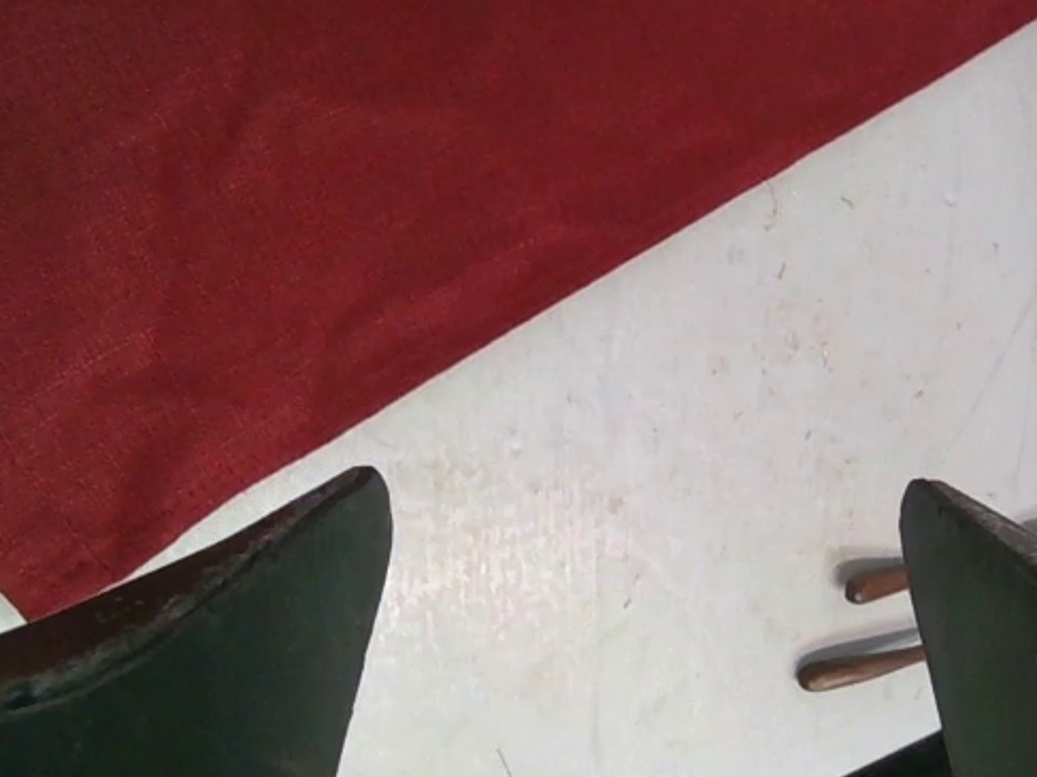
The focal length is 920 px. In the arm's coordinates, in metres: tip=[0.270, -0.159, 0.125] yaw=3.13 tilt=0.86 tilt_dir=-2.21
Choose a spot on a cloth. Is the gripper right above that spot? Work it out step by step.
Cloth: pixel (201, 139)
Where the gripper would land: (402, 380)
Gap right in the picture ≈ -0.042 m
Gap up in the picture ≈ 0.061 m
Picture right, in the arm's axes = (cos(yaw), sin(yaw)) = (cos(3.13), sin(3.13)) = (-1.000, 0.012)
Picture up, in the arm's axes = (-sin(yaw), cos(yaw)) = (-0.012, -1.000)
Move = gap right × picture right + gap up × picture up = -0.042 × (-1.000, 0.012) + 0.061 × (-0.012, -1.000) = (0.041, -0.062) m
Goal = tip + move = (0.270, -0.159) + (0.041, -0.062) = (0.311, -0.221) m
Distance to move = √(0.041² + (-0.062)²) = 0.074 m
Lined up (within 0.02 m)? 0.074 ≥ 0.02, so no
